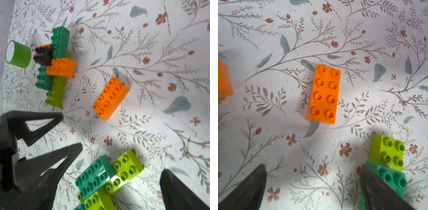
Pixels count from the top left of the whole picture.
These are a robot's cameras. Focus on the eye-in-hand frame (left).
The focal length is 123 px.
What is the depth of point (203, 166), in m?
0.147
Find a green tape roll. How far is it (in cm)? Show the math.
Position in the image: (18, 54)
Endpoints: (14, 65), (22, 44)
Span in pixels = √((22 − 14)² + (65 − 44)²) = 22 px
Actual span ≈ 6.0 cm
Depth = focal length × actual span / span in pixels = 123 × 6.0 / 22 = 33.5 cm
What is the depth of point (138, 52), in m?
0.203
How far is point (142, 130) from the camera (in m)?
0.188
